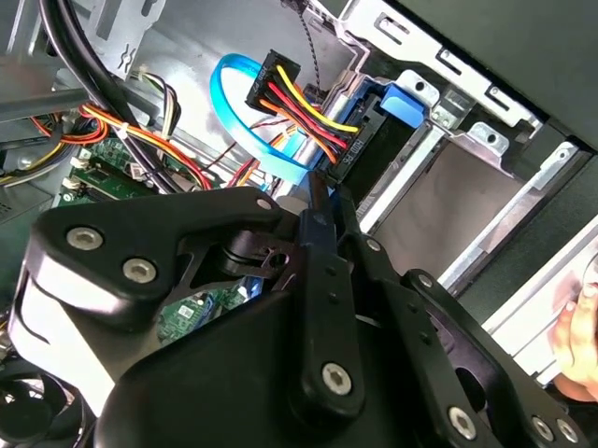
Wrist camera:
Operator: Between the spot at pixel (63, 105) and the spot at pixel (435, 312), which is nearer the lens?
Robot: The spot at pixel (435, 312)
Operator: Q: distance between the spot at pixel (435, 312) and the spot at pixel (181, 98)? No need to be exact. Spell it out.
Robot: Twenty-seven centimetres
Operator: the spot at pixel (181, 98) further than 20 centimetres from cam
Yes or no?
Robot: Yes
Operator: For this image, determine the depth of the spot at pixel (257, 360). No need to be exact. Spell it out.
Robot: Seven centimetres
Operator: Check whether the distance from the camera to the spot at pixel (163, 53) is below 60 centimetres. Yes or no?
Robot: Yes
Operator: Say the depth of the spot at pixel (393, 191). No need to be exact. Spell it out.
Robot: Sixteen centimetres
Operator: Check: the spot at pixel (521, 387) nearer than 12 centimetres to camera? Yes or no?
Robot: Yes
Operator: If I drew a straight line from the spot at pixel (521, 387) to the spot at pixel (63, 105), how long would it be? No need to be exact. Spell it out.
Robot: Twenty-eight centimetres
